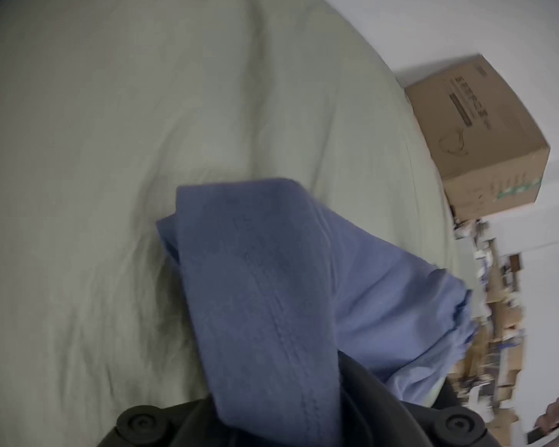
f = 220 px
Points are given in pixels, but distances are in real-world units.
[request] How far would I have to move to get from point [453, 123] to point [465, 85] in a straight line? Round it.
[reply] about 0.24 m
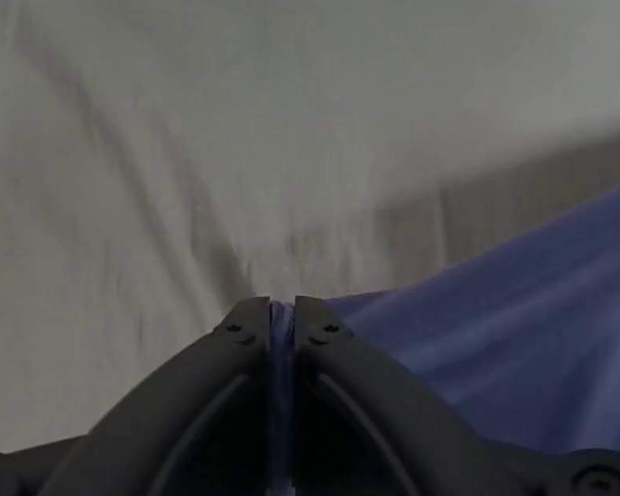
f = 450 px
[request] How far would I have to move to get from point [68, 375] to point [559, 422] in a straight line? Round it.
[reply] about 0.23 m
